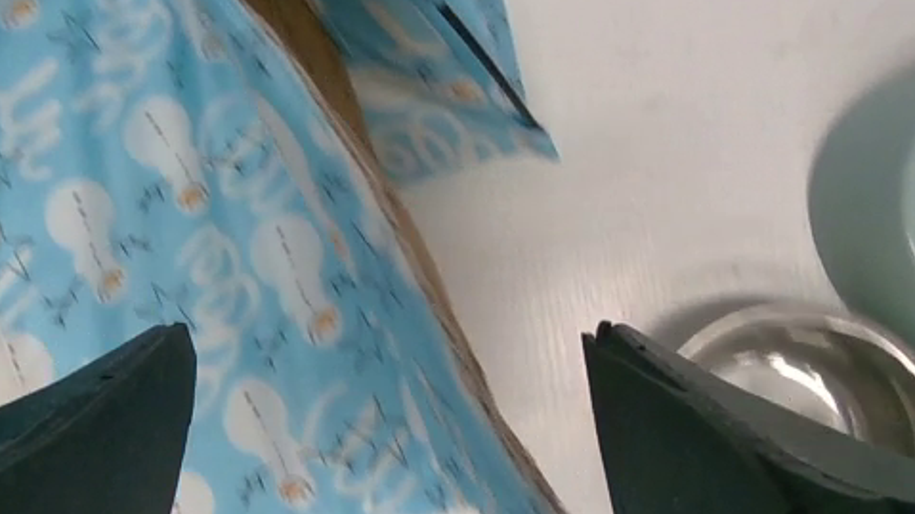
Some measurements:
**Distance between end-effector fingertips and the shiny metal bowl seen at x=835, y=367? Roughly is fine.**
Something like 11 inches.

